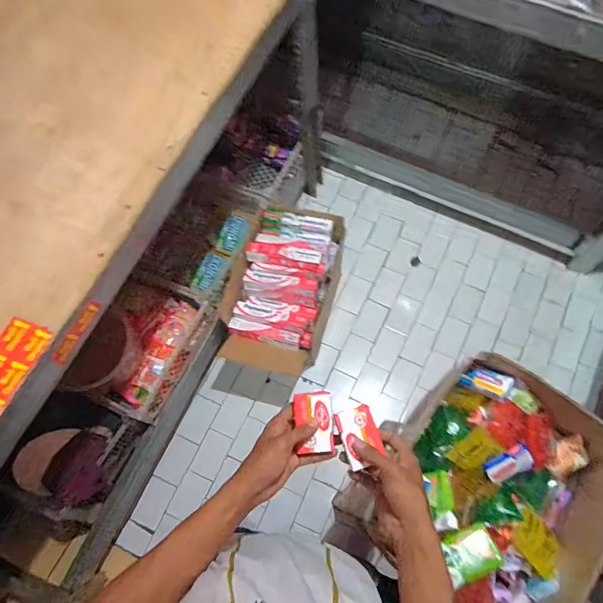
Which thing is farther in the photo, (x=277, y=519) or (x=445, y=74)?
(x=445, y=74)

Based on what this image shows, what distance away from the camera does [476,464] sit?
61.2 centimetres

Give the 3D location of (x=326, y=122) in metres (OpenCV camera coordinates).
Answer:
(0.107, -0.695, 1.762)

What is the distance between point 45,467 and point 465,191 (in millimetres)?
1770

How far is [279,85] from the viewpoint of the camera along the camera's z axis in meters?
1.455

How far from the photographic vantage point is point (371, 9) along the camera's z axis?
61.63 inches

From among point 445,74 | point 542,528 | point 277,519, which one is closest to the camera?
point 542,528

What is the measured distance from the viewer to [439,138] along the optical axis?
1.772 meters

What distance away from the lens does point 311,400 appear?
0.525 meters

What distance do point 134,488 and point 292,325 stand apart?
0.686m

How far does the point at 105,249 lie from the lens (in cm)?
74.1

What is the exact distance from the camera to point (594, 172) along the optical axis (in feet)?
4.883

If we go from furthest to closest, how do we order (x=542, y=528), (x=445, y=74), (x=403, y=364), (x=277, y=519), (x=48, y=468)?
(x=445, y=74) > (x=403, y=364) > (x=277, y=519) > (x=48, y=468) > (x=542, y=528)

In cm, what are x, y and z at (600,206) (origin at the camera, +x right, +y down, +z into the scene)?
(108.0, -33.2, 149.9)

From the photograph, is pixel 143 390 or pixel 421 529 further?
pixel 143 390

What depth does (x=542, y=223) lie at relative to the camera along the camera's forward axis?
164.3 centimetres

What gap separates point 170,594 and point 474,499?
44.3 cm

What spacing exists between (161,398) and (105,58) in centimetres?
81.9

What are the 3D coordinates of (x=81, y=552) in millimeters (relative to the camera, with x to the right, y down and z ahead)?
(-615, 710, 1115)

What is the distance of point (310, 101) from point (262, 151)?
33.3 centimetres

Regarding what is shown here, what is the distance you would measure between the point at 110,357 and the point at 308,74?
98.9 centimetres

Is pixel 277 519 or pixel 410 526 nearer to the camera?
pixel 410 526

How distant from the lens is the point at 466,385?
671 millimetres
